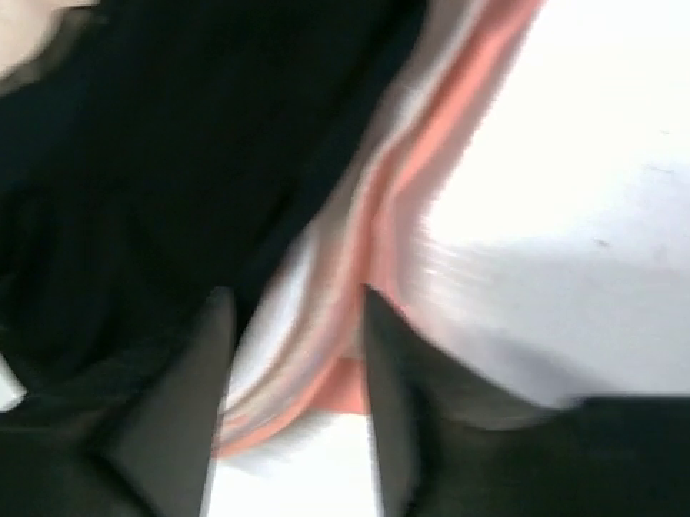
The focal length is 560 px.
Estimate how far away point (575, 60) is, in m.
0.18
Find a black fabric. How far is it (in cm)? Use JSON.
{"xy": [170, 154], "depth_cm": 21.2}
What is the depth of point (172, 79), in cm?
20.8
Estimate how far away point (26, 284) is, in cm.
22.8
